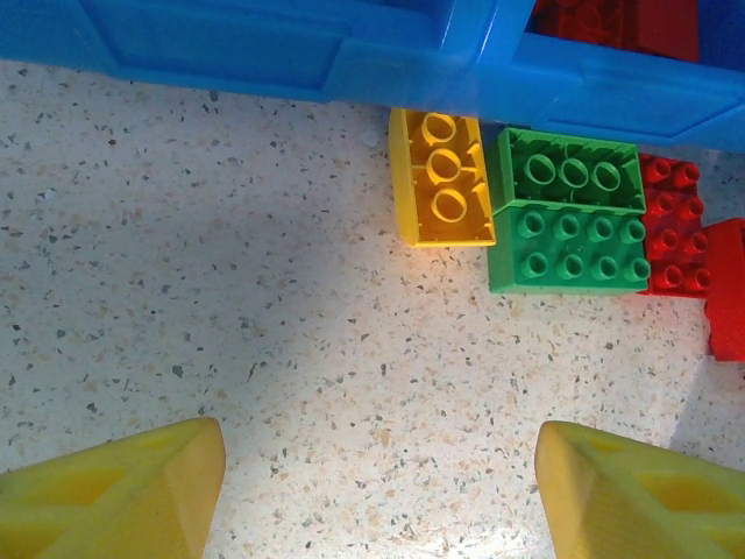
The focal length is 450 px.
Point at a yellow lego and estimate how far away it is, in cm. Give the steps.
Position in the image: (438, 169)
Edge pixels: (392, 183), (485, 171)
Apparent size = sqrt((485 - 392)^2 + (183 - 171)^2) = 94 px
Physical size: about 3.5 cm
Distance = focal length * physical size / apparent size = 450 * 3.5 / 94 = 16.8 cm
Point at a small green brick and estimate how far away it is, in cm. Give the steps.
Position in the image: (552, 250)
Edge pixels: (488, 249), (643, 253)
Apparent size = sqrt((643 - 488)^2 + (253 - 249)^2) = 155 px
Physical size: about 6.6 cm
Distance = focal length * physical size / apparent size = 450 * 6.6 / 155 = 19.2 cm
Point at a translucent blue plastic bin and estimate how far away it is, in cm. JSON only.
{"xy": [461, 57], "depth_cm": 14.1}
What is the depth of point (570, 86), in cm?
15.6
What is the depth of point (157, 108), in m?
0.17
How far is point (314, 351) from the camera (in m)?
0.17
